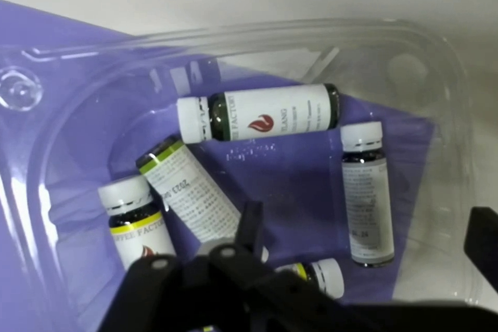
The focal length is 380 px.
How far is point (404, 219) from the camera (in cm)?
23.8
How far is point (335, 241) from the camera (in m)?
0.23
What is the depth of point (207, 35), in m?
0.20
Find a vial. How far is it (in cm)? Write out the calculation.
Pixel: (364, 158)
Edges: (360, 123), (373, 266)
Apparent span = sqrt((373 - 360)^2 + (266 - 123)^2) = 144 px
Actual span ≈ 7.9 cm
Depth = focal length * actual span / apparent span = 380 * 7.9 / 144 = 20.8 cm
